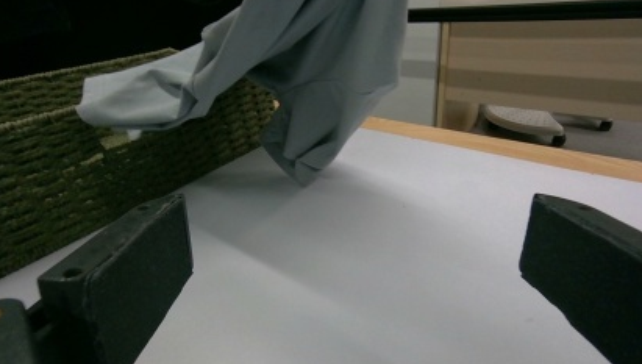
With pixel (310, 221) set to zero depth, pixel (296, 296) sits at -0.08m.
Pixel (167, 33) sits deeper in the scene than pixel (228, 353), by 1.11m.
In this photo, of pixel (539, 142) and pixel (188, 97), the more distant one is pixel (539, 142).
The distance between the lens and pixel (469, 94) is 1.42m.
